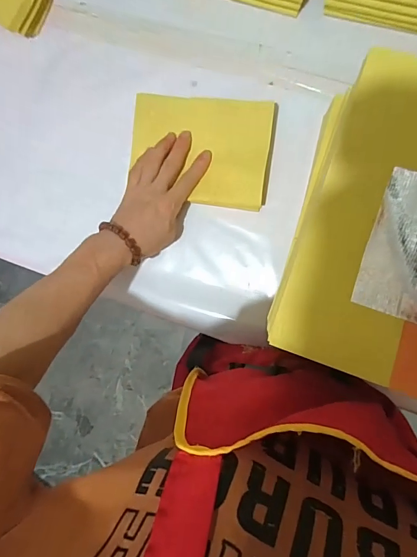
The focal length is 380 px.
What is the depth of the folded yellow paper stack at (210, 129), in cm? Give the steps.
Edge pixels: (131, 150), (272, 150)
Actual size ~ 16.1 cm
Size in the image = 272 - 131 = 141 px
Distance = focal length * actual size / size in the image = 380 * 16.1 / 141 = 43.4 cm
